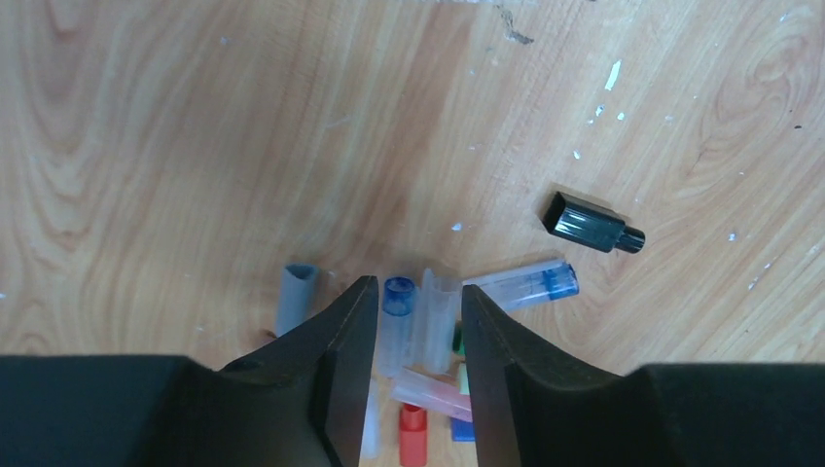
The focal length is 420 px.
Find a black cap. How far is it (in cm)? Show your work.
Pixel: (577, 221)
Edge pixels: (548, 210), (643, 244)
Size in the image = sqrt((643 - 548)^2 + (244 - 210)^2) = 101 px
Actual size: about 3.5 cm
Distance from the camera = focal length * actual size / size in the image = 420 * 3.5 / 101 = 14.6 cm
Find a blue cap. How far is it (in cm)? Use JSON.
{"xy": [462, 427], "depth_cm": 18.7}
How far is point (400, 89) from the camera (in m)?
0.133
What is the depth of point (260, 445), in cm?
5.5
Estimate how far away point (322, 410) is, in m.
0.074
